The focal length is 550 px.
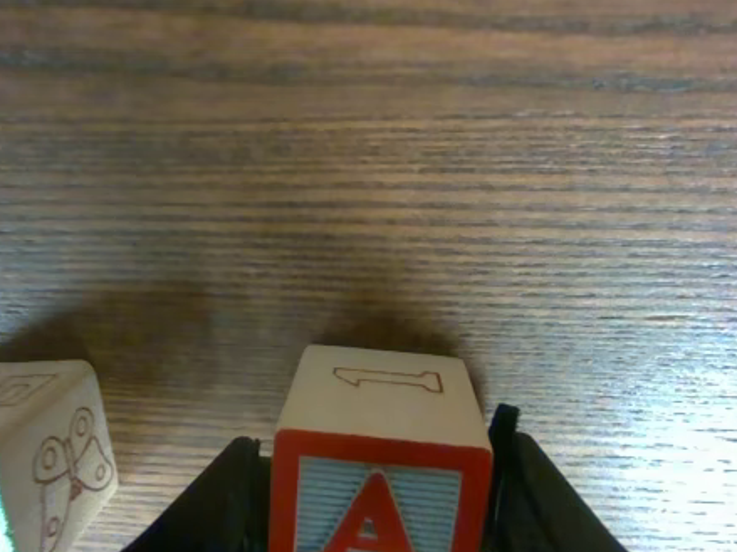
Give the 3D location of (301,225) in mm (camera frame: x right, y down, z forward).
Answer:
(-12, -9, 97)

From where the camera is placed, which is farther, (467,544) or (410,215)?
(410,215)

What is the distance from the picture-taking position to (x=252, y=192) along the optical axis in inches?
3.80

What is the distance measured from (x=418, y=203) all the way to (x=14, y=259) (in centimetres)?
7.7

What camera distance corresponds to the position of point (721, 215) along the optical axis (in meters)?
0.095

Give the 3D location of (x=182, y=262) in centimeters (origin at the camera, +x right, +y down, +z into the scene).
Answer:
(-3.5, -0.3, 10.0)

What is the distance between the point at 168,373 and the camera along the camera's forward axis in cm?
10.6

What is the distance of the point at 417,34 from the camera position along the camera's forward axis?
89mm

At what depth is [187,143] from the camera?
95 millimetres

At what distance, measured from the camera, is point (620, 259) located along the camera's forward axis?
0.098m

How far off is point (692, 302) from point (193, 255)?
0.091 meters

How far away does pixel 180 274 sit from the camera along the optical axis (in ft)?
0.330

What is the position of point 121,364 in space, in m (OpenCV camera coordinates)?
(-0.049, 0.018, 0.105)

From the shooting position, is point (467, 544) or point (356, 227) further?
point (356, 227)

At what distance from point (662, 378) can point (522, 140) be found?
0.051 meters

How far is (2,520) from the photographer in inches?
3.15

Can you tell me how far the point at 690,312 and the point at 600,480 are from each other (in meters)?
0.037

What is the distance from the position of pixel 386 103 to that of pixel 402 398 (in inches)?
1.92

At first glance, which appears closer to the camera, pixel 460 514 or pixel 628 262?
pixel 460 514

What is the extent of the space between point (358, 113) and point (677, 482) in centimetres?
9.3

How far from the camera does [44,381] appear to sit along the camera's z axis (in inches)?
3.79
